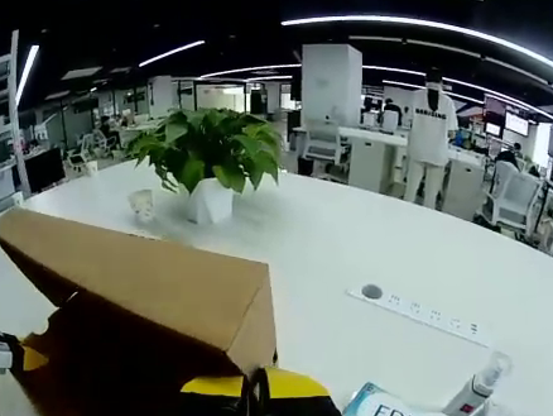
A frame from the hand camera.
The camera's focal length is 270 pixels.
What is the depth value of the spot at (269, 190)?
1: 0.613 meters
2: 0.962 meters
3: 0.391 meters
2: 0.962 meters
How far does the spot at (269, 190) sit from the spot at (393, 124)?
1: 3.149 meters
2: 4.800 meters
2: 4.800 meters
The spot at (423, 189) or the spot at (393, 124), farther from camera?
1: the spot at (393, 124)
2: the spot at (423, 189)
1: the spot at (393, 124)
